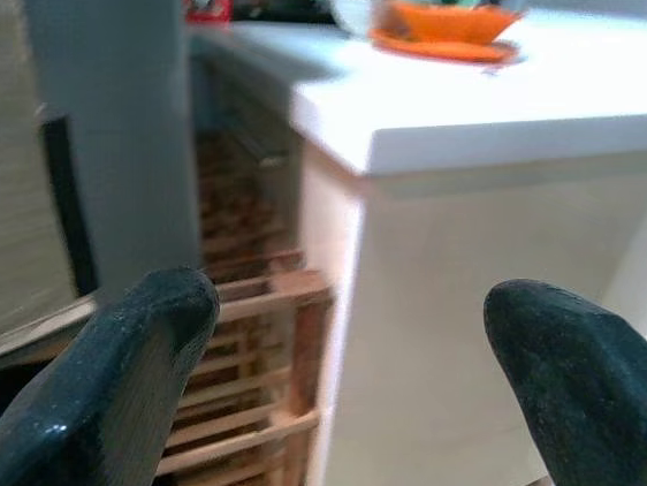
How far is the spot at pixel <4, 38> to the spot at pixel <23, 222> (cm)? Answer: About 9.5 centimeters, straight-line.
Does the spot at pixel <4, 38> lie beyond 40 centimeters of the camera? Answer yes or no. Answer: No
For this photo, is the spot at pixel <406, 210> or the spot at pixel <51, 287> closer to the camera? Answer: The spot at pixel <51, 287> is in front.
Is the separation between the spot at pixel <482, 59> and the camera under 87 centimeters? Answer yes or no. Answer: Yes
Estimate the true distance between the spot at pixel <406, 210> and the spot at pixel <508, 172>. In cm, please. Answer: Around 9.3 centimeters.
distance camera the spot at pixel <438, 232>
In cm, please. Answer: About 39.3 centimeters from the camera.
